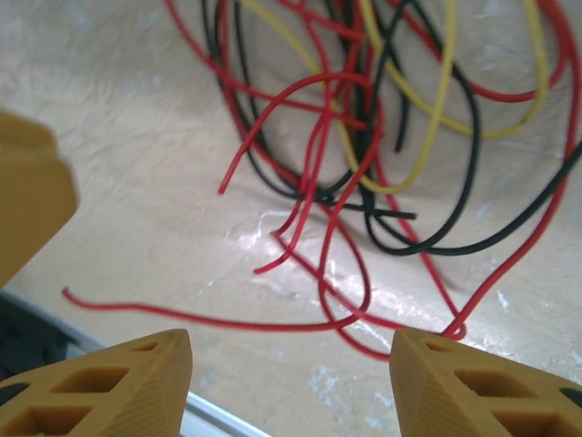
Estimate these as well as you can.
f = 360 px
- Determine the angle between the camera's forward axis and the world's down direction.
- ~22 degrees
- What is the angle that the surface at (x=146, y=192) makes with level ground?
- ~0 degrees
